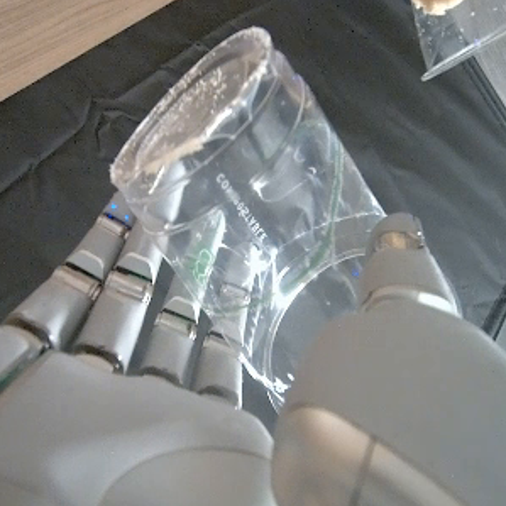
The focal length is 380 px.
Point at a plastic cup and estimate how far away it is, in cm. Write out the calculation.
Position in the image: (236, 176)
Edge pixels: (178, 276), (346, 152)
Apparent size = sqrt((346 - 178)^2 + (276 - 152)^2) = 209 px
Physical size: about 6.0 cm
Depth = focal length * physical size / apparent size = 380 * 6.0 / 209 = 10.9 cm
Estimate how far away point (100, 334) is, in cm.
10.0
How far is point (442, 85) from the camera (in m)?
0.844
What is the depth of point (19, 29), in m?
0.407
